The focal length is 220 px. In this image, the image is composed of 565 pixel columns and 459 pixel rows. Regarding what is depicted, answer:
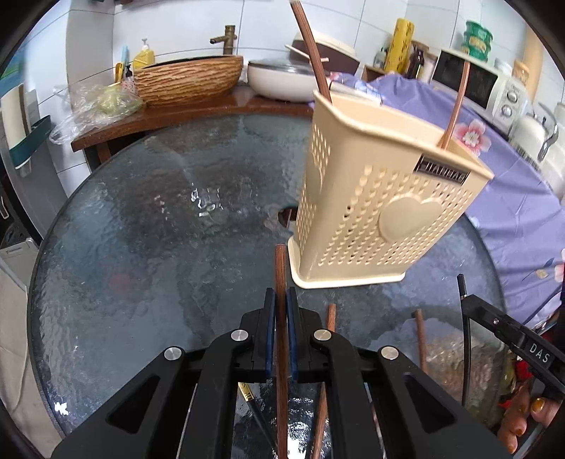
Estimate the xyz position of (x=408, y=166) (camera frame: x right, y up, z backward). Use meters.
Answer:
(0.068, 0.039, -0.098)

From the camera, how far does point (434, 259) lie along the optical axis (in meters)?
0.252

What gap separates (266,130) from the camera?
433 millimetres

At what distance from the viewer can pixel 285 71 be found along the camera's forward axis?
495 mm

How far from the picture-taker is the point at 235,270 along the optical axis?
0.681 ft

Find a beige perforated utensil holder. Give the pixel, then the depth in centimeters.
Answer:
(374, 212), 12.8 centimeters

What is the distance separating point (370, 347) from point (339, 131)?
7.09 inches

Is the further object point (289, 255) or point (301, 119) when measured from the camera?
point (301, 119)

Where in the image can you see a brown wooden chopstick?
[281,275]

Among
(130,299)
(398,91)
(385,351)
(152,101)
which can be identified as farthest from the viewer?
(398,91)

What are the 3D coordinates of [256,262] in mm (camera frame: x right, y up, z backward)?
(-25, -25, -217)

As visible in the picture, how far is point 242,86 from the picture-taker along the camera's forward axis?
71.6 cm

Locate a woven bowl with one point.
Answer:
(187, 79)

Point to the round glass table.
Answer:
[159, 230]

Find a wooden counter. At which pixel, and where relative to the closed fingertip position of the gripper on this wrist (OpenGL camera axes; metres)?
[159, 117], offset (-0.342, 0.371, -0.335)

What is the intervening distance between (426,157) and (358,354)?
0.340ft

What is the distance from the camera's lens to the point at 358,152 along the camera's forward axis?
0.304ft

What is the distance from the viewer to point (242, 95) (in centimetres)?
62.0

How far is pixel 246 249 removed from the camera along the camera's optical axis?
8.87 inches

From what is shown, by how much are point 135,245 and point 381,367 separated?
9.92 inches

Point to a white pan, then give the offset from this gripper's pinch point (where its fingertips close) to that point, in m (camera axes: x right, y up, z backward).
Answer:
(279,79), offset (-0.007, 0.500, -0.387)

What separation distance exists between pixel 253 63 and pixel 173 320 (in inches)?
27.99
